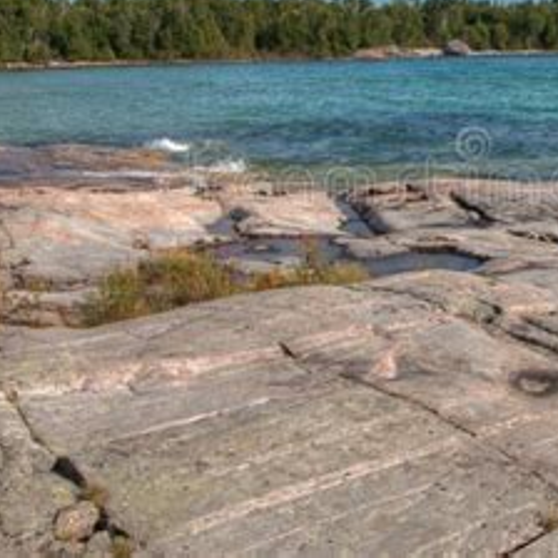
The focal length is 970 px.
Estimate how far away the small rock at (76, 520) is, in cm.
519.5
